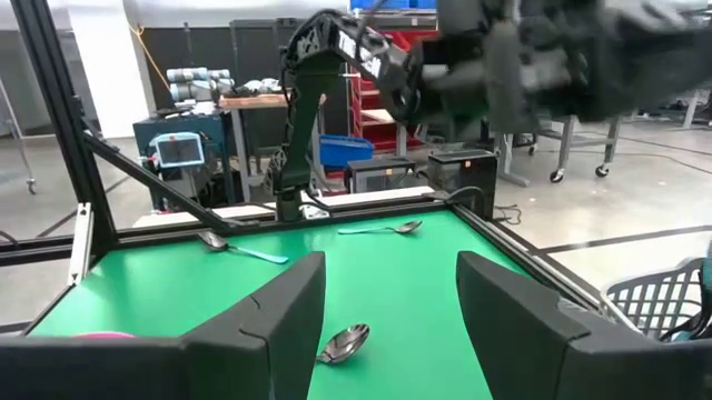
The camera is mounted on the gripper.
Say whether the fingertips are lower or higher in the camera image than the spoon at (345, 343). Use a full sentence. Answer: The fingertips are higher in the camera image.
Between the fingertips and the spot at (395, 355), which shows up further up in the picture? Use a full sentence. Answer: The fingertips are further up in the picture.
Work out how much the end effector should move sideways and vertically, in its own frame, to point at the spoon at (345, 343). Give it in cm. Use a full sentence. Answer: The alignment correction needed for the spoon at (345, 343) in the end effector's frame is 2.5 centimetres left and 24.3 centimetres down.
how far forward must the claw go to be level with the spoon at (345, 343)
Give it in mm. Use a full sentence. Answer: The along-axis distance from the fingertips to the spoon at (345, 343) works out to 234 millimetres.
